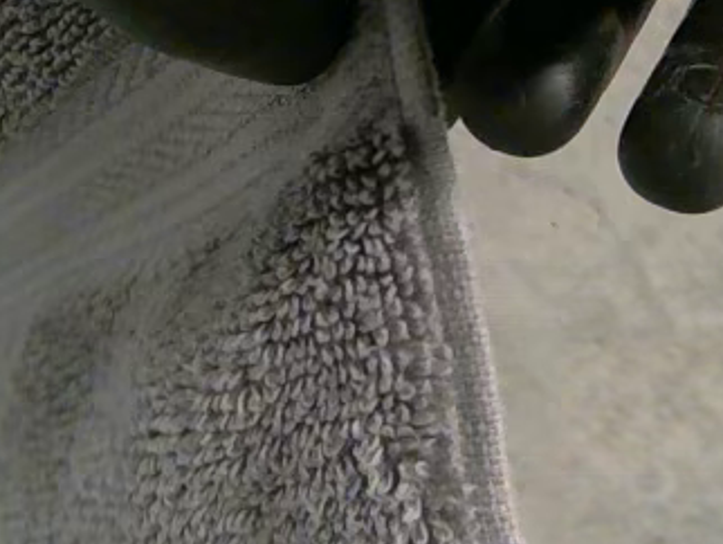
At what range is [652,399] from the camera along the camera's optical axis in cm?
67.7

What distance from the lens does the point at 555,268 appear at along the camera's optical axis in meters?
0.677

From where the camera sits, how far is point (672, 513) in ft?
2.271

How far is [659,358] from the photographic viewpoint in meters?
0.668

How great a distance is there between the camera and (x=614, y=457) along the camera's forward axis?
2.285 ft

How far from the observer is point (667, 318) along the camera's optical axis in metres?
0.659

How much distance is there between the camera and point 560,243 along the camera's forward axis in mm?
672

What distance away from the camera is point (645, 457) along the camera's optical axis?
2.259 ft

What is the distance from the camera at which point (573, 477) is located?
71.1 centimetres

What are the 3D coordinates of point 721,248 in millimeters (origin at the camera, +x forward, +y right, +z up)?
(635, 265, 17)
